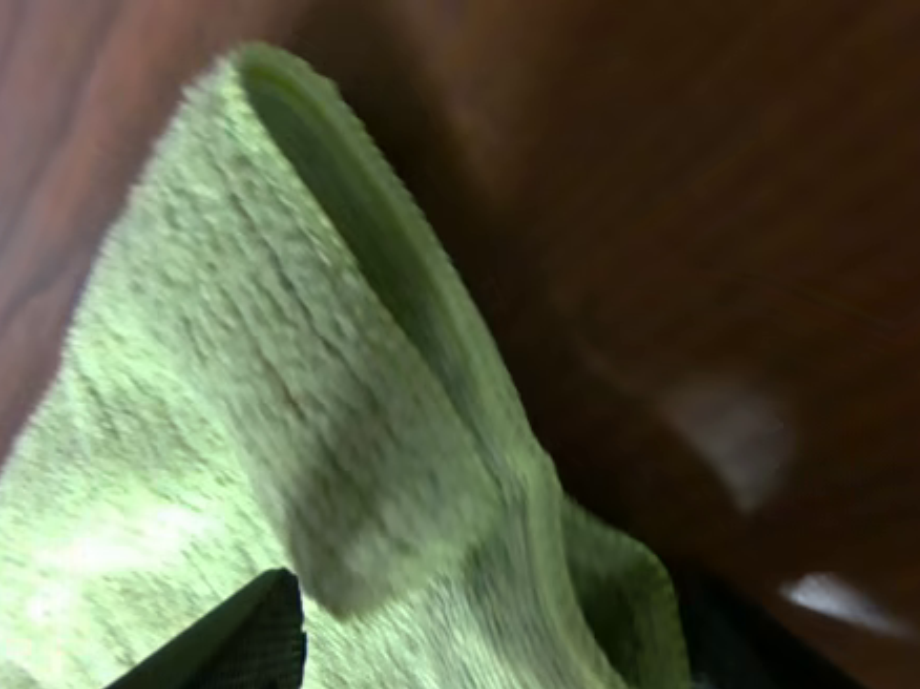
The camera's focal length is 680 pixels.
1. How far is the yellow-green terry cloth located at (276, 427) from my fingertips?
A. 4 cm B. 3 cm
A
